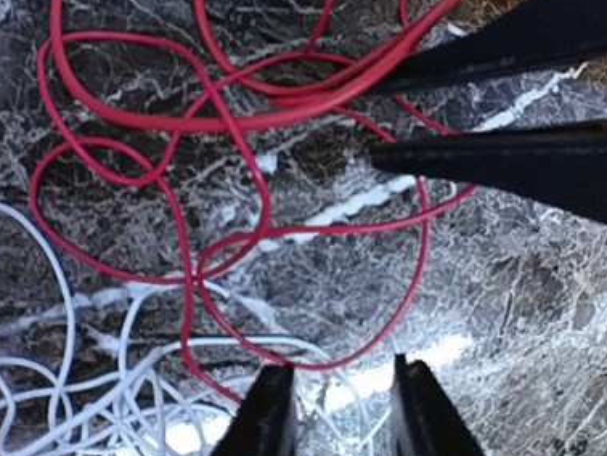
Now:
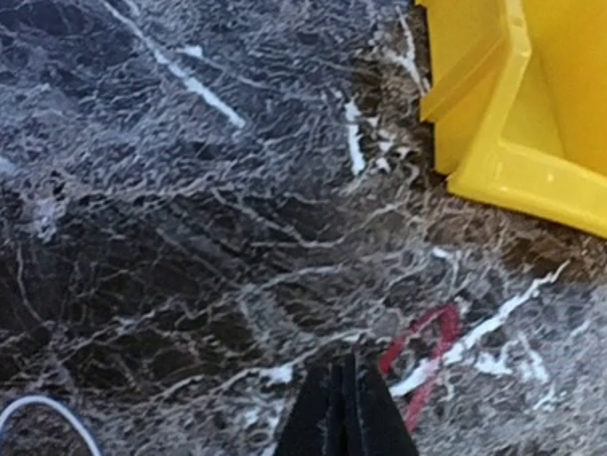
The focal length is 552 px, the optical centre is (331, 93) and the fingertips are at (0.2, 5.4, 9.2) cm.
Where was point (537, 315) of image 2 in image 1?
[554, 113]
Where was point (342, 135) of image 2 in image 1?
out of view
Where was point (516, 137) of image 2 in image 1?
out of view
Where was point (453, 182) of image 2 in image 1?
out of view
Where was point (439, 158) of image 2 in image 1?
out of view
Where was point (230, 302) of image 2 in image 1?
[209, 78]
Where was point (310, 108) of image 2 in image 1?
out of view
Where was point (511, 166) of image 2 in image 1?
out of view
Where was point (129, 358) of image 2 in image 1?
[92, 148]
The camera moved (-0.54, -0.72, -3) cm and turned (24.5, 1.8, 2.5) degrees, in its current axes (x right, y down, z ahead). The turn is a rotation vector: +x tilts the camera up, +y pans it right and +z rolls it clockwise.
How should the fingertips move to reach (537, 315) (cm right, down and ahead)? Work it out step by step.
Match in image 1: (554, 113)
Lens distortion: too large to triangulate
Depth ≈ 23.9 cm
Right of the camera ≈ 9.9 cm
Down from the camera ≈ 10.7 cm
Offset = (right, down, depth) - fingertips = (9.9, 10.7, 23.9) - (0.2, 5.4, 9.2) = (9.7, 5.3, 14.7) cm
Between the fingers? no
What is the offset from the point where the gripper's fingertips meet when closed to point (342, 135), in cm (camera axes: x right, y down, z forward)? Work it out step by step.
Match in image 1: out of view, so can't triangulate
Depth ≈ 25.1 cm
Right of the camera = (x - centre x) * depth / focal length = (342 - 331) * 25.1 / 552 = 0.5 cm
Down from the camera = (y - centre y) * depth / focal length = (135 - 93) * 25.1 / 552 = 1.9 cm
Offset = (right, down, depth) - fingertips = (0.5, 1.9, 25.1) - (0.2, 5.4, 9.2) = (0.3, -3.5, 15.9) cm
Between the fingers? no
